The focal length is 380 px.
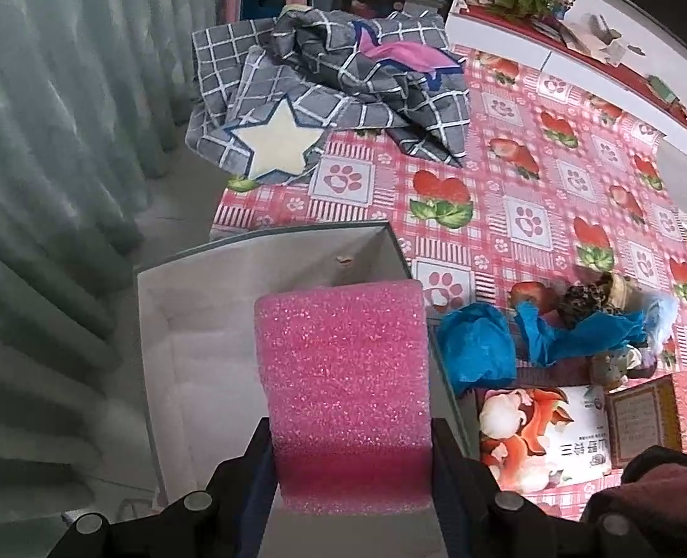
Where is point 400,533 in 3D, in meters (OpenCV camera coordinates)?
(0.048, 0.215, 0.269)

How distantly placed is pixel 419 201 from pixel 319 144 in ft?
0.451

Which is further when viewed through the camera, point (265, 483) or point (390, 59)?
point (390, 59)

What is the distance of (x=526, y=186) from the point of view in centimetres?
48.5

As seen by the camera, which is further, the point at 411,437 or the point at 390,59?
the point at 390,59

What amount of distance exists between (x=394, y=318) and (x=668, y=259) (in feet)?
2.233

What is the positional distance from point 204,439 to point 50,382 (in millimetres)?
538

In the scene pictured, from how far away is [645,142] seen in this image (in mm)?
600

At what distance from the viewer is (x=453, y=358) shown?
0.310 m

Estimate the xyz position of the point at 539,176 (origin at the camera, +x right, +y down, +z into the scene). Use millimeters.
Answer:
(289, -163, 503)

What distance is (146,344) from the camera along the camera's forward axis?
23.7cm

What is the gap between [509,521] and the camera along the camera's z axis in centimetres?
6.1

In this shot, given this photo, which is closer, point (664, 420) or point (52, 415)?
point (664, 420)

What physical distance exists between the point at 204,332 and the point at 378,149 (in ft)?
1.017

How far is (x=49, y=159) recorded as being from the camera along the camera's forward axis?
1.712 ft

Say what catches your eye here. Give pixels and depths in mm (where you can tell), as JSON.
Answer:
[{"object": "grey checked blanket", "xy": [337, 92], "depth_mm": 437}, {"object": "open grey box", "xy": [214, 295], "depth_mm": 329}, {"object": "pink patterned tablecloth", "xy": [541, 178], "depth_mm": 501}, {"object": "red cloth", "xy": [671, 493]}, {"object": "pink foam sponge", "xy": [346, 382], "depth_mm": 98}]

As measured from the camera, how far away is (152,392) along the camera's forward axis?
0.224 meters

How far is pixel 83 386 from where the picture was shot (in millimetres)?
693
